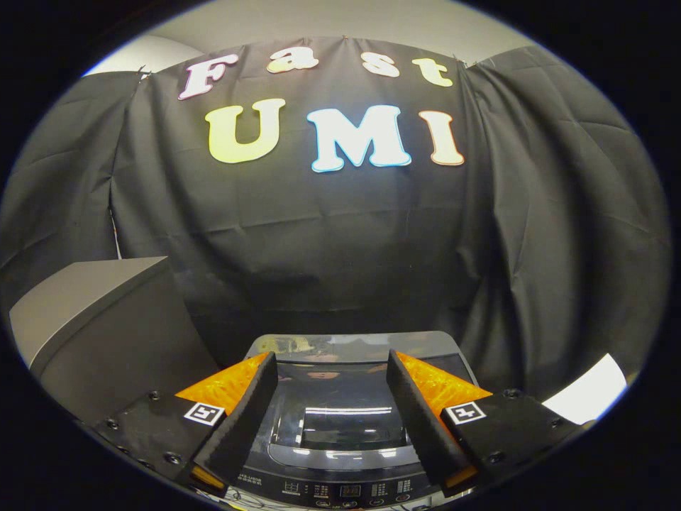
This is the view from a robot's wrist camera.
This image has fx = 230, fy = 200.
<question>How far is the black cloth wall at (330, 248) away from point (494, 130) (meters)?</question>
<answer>I get 0.951 m.</answer>
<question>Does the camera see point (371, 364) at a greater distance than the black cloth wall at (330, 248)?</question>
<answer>No.</answer>
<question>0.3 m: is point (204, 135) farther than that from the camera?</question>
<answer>Yes.</answer>
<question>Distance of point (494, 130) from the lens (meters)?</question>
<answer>Approximately 0.705 m.</answer>
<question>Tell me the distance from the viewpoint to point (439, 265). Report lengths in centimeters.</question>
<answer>Maybe 90.0 cm.</answer>
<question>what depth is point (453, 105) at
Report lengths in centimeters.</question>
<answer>The depth is 73.9 cm.</answer>
